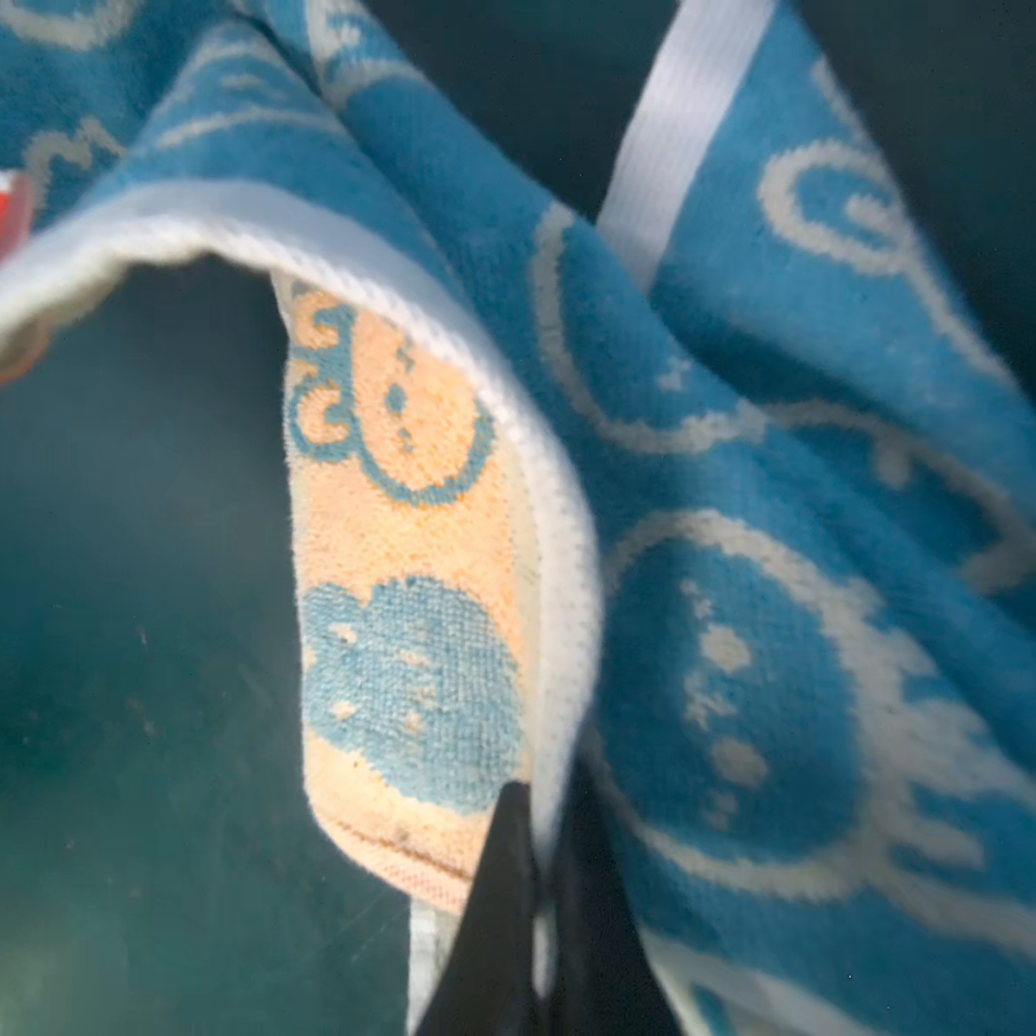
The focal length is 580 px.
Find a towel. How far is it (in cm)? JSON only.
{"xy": [700, 533], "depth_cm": 8.8}
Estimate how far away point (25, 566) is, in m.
0.199
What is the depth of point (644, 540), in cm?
9.3
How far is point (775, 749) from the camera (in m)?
0.083
